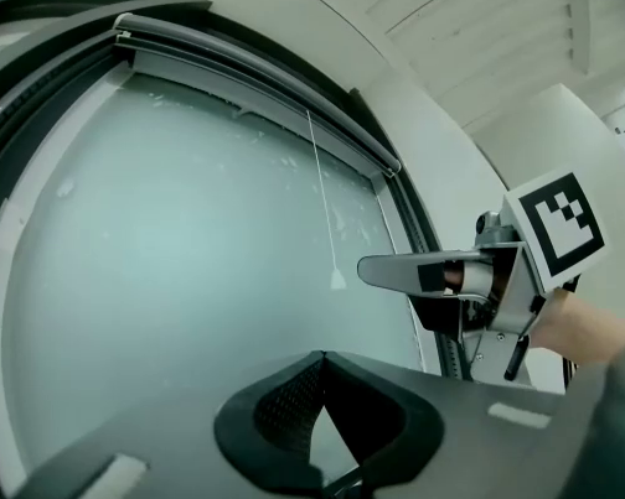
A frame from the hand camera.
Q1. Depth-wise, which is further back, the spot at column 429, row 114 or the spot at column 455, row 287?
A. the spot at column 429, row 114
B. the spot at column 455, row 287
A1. A

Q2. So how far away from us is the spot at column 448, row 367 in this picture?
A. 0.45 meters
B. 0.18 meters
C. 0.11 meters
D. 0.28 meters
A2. A

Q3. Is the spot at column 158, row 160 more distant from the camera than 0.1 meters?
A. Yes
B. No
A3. A

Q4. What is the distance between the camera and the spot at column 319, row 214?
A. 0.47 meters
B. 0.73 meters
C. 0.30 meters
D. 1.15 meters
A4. A

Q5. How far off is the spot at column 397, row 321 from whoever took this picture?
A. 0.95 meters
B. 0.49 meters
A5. B

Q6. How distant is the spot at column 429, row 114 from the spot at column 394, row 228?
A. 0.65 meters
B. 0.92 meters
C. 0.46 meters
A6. A

